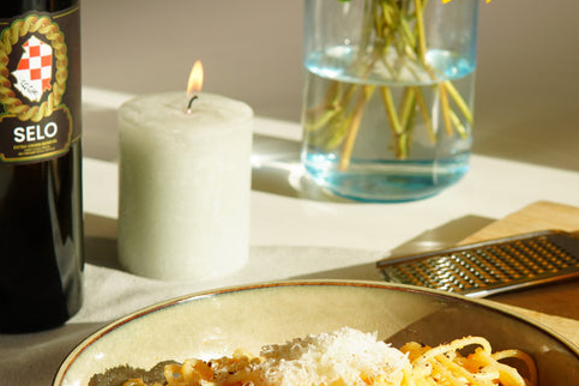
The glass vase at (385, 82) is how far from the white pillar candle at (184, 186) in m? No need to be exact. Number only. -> 0.16
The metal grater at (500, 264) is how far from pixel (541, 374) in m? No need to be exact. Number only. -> 0.16
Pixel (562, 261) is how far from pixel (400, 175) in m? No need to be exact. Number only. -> 0.17
